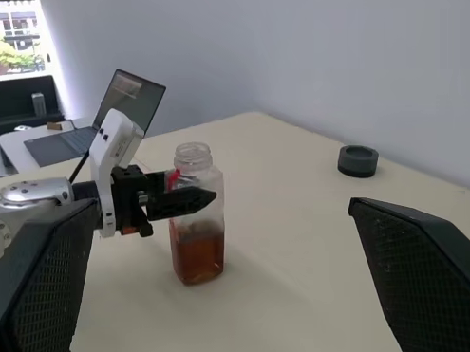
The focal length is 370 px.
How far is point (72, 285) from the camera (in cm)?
8.1
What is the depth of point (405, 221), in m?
0.078
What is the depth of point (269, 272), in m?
0.427
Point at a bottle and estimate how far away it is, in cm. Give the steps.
Position in the image: (197, 232)
Endpoints: (195, 142), (195, 283)
Apparent size = 283 - 142 = 141 px
True size ~ 15.6 cm
Depth = focal length * true size / apparent size = 370 * 15.6 / 141 = 40.9 cm
